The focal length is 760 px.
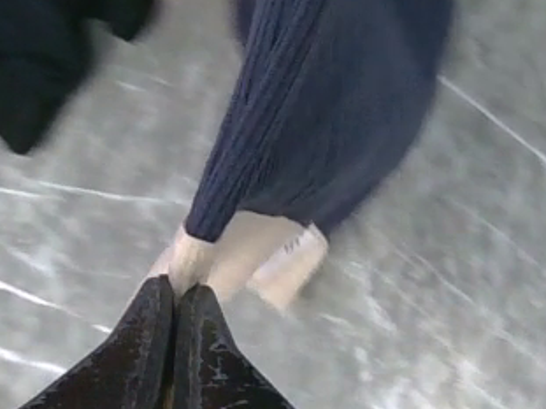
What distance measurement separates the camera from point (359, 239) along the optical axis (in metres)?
0.39

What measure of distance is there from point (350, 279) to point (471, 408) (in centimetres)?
8.5

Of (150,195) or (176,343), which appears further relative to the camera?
(150,195)

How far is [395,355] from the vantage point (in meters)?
0.39

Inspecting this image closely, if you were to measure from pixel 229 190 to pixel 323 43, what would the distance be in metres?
0.04

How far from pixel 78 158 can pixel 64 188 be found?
0.066 ft

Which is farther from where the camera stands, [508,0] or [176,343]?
[508,0]

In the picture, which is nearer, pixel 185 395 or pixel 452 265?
pixel 185 395

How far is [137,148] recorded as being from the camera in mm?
432

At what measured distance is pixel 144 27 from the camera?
1.380ft

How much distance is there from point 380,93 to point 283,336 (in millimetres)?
241

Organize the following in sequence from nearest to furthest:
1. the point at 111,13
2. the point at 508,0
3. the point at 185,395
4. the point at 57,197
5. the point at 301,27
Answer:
1. the point at 185,395
2. the point at 301,27
3. the point at 508,0
4. the point at 111,13
5. the point at 57,197

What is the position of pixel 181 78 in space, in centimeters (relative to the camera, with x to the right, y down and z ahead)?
(-5.2, -7.1, 42.6)

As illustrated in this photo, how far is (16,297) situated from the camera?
45.2 centimetres

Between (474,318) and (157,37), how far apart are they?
9.06 inches

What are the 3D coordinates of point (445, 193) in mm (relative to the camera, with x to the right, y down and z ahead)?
(84, -5, 383)

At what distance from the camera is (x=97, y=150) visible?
0.44 meters

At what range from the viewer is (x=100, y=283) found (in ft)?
1.43

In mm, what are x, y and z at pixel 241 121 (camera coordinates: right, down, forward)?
(-6, -15, 140)

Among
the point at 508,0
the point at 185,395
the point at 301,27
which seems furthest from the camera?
the point at 508,0

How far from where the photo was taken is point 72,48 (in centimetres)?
42.7

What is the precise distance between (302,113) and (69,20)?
30.0cm

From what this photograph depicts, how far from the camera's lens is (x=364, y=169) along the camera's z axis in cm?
18.6
